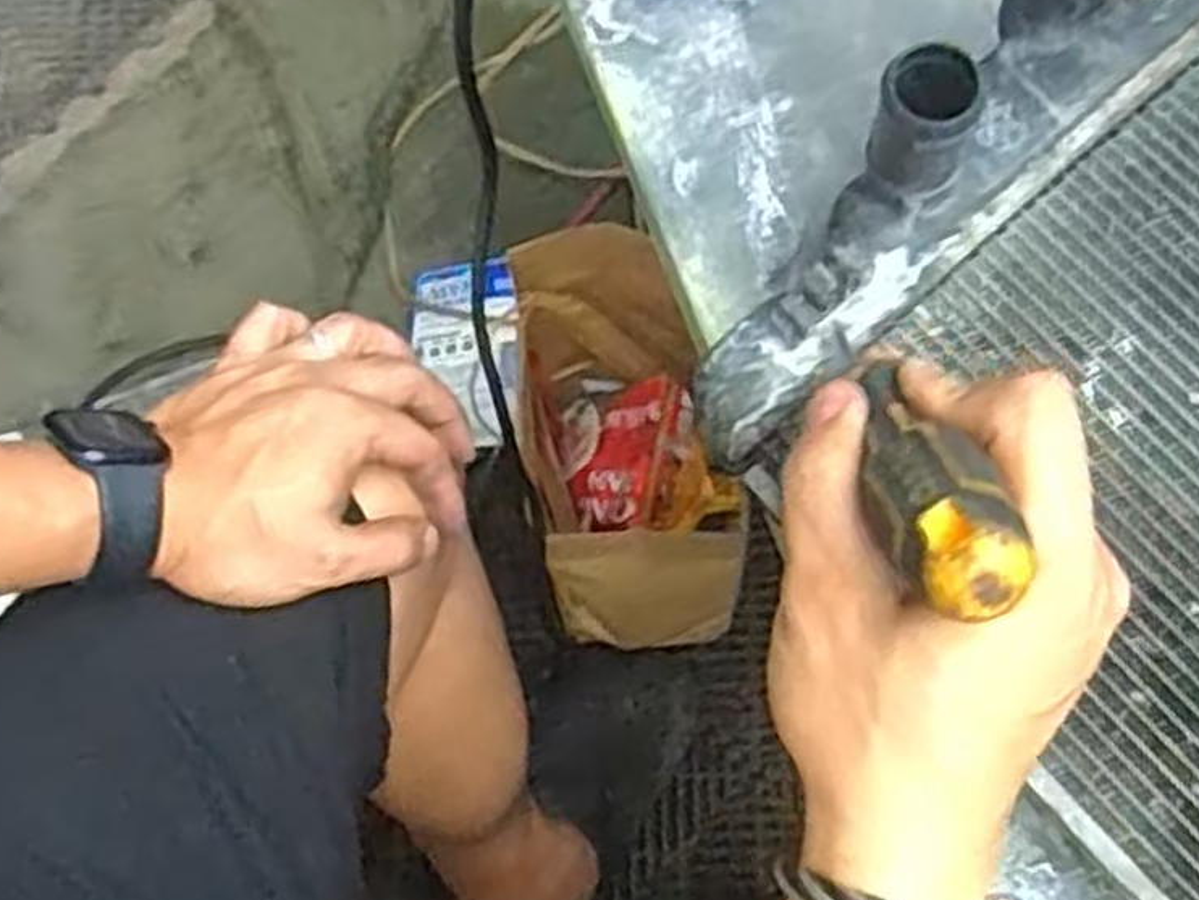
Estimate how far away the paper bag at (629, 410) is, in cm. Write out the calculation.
Edge pixels: (576, 227), (673, 650)
Real size ≈ 32.3 cm
Size in the image = √((673 − 576)² + (650 − 227)²) = 434 px
Focal length ≈ 1270 px
Depth = focal length × real size ÷ size in the image = 1270 × 32.3 ÷ 434 = 94.5 cm
